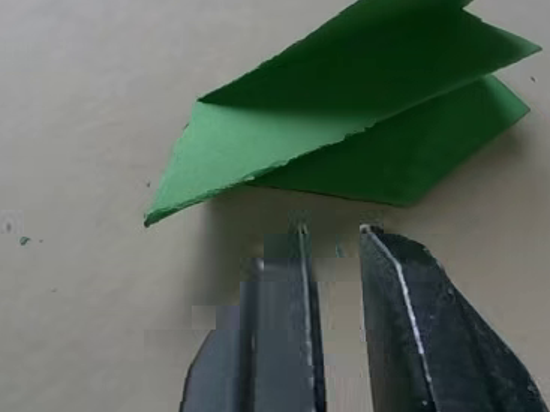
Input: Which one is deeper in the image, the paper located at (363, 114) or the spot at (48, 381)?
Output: the paper located at (363, 114)
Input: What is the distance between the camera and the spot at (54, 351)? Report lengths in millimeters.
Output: 141mm
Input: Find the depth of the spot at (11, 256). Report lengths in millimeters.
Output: 151mm
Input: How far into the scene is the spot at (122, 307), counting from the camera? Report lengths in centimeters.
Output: 14.9cm
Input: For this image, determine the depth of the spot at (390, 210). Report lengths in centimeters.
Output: 18.0cm
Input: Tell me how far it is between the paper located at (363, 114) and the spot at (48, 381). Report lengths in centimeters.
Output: 10.9cm
